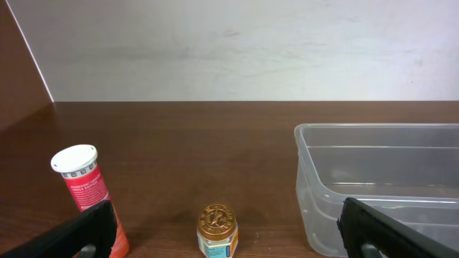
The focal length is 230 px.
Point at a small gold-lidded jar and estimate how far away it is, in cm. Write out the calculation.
Pixel: (217, 224)
Opposite edges: (197, 231), (237, 231)
Apparent span = 237 - 197 = 40 px
Actual span: about 4.2 cm
Depth = focal length * actual span / apparent span = 230 * 4.2 / 40 = 24.1 cm
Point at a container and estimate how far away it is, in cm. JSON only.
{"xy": [386, 164], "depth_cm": 31.4}
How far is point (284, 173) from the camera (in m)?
0.380
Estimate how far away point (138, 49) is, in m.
0.602
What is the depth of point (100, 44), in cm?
60.4
